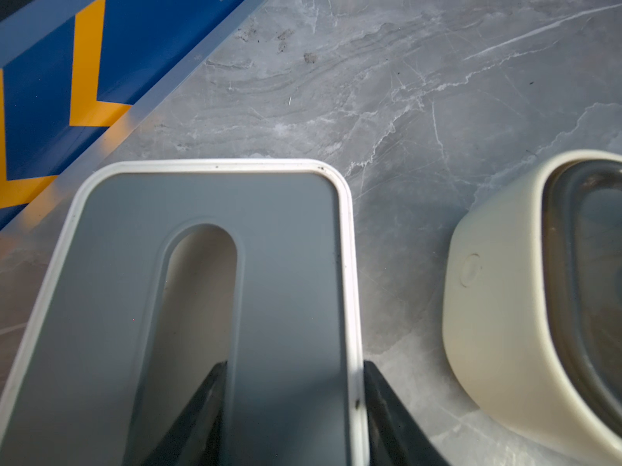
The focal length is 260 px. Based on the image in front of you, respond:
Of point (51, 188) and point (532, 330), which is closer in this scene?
point (532, 330)

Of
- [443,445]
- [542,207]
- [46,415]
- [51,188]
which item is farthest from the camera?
[51,188]

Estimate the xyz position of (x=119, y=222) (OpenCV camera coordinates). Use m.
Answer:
(-0.084, -0.004, 0.109)

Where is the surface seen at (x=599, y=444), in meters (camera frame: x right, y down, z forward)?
(0.092, 0.063, 0.091)

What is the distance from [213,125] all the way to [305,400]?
0.639ft

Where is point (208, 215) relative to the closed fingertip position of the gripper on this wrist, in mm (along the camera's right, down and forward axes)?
(-38, -56, 14)

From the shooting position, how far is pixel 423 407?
149 mm

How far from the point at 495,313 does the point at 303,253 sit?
0.281 ft

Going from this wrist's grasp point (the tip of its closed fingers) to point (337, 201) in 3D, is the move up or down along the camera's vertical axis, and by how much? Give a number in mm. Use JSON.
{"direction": "up", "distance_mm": 62}

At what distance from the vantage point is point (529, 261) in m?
0.11

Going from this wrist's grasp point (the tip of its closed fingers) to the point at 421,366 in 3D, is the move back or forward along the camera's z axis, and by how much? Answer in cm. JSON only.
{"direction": "forward", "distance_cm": 6.1}

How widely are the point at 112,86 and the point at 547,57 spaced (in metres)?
0.40

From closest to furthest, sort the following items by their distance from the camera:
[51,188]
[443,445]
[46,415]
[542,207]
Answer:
[46,415], [542,207], [443,445], [51,188]

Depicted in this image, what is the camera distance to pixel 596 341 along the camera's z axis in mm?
101

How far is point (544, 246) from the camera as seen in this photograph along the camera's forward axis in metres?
0.11

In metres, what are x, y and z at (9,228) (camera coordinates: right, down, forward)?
(-0.215, -0.003, 0.173)

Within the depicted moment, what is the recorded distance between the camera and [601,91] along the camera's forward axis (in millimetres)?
246

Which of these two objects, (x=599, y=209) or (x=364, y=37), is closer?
(x=599, y=209)

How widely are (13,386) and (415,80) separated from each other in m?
0.31

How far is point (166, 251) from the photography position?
0.10 meters

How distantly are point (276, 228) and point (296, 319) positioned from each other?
0.04m

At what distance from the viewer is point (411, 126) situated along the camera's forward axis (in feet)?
0.71

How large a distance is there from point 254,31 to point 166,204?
0.722ft

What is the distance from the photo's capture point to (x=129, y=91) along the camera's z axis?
0.22m

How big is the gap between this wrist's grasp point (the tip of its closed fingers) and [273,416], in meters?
0.01

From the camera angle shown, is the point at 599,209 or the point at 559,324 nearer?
the point at 559,324

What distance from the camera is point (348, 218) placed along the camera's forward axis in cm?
11.0
